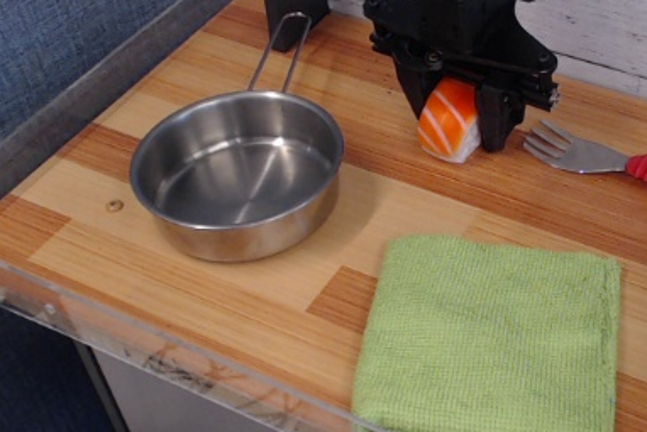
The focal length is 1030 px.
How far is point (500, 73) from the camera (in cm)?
47.7
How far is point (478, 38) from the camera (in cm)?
47.1
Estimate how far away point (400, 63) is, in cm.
49.7
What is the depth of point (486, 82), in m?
0.485
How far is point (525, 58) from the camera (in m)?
0.466
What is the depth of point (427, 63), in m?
0.502
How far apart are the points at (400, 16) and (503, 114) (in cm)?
6.8
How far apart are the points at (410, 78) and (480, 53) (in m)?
0.047
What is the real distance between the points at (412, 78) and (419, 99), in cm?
1.6
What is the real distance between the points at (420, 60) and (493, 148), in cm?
5.7
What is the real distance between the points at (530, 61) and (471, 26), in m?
0.031
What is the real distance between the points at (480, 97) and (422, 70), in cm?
3.9
